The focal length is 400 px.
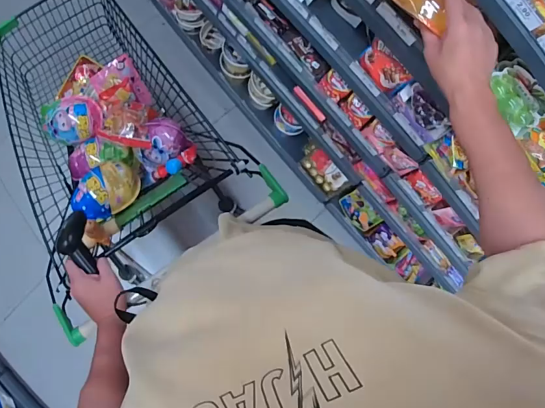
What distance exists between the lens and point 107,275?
2.144 ft

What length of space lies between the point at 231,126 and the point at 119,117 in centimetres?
79.3

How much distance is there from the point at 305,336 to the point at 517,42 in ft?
1.782

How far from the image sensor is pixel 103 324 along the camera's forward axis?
2.016 ft

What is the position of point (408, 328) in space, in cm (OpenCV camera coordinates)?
(9.7, 9.3, 27.1)

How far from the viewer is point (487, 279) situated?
35.3 cm

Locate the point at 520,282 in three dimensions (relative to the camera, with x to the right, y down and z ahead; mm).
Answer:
(237, 83, 330)

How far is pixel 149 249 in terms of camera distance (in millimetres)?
1562

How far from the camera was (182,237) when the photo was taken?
156.2cm

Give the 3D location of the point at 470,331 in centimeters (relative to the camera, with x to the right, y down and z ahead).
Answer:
(13.5, 9.4, 24.7)

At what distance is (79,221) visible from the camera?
0.678 meters

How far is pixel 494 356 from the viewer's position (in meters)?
0.217

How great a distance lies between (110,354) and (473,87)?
0.649m

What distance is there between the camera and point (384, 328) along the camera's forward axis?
0.278 m

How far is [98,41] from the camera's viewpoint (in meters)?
1.198

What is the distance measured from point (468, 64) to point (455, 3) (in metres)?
0.088
